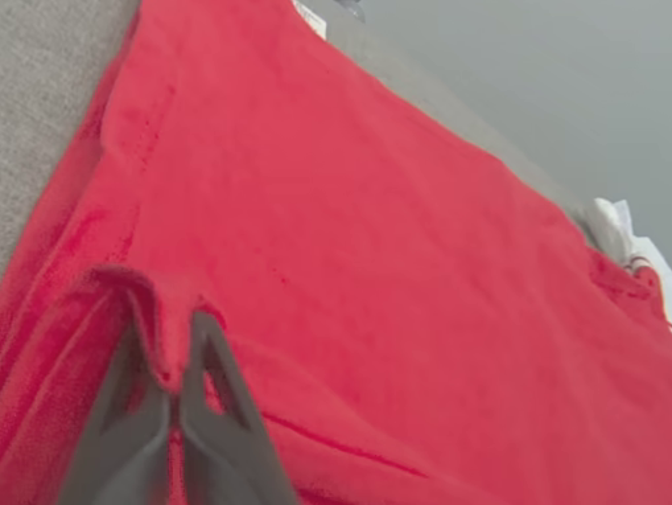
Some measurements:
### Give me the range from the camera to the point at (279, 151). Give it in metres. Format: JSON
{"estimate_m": 0.199}

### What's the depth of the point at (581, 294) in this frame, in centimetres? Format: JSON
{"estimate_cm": 28.7}

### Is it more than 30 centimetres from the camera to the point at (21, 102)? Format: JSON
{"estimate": false}

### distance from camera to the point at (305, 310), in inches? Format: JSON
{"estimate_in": 6.9}

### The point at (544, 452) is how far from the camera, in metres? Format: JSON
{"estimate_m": 0.221}

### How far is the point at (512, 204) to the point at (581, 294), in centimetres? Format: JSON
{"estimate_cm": 4.4}

